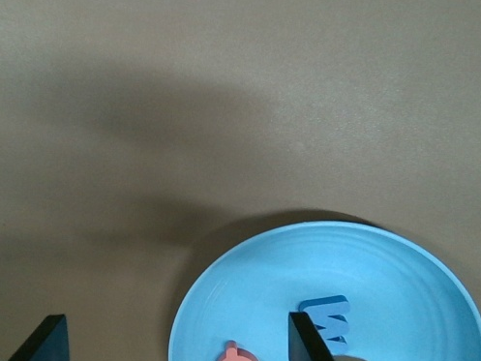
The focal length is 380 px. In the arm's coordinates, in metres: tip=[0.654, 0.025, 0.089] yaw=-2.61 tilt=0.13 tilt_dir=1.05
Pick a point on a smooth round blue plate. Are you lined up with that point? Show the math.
Smooth round blue plate: pixel (412, 317)
Spot straight below the gripper: (201, 245)
Offset right in the picture: about 0.139 m
Offset up in the picture: about -0.046 m
Picture right, in the arm's axes = (cos(yaw), sin(yaw)) = (cos(-2.61), sin(-2.61)) = (-0.862, -0.507)
Picture up, in the arm's axes = (-sin(yaw), cos(yaw)) = (0.507, -0.862)
Move = offset right * picture right + offset up * picture up = 0.139 * (-0.862, -0.507) + (-0.046) * (0.507, -0.862) = (-0.143, -0.031) m
Target = tip + move = (0.654, 0.025) + (-0.143, -0.031) = (0.511, -0.006) m
Distance to move = sqrt((-0.143)^2 + (-0.031)^2) = 0.146 m
Lined up (within 0.02 m)? 0.146 >= 0.02, so no
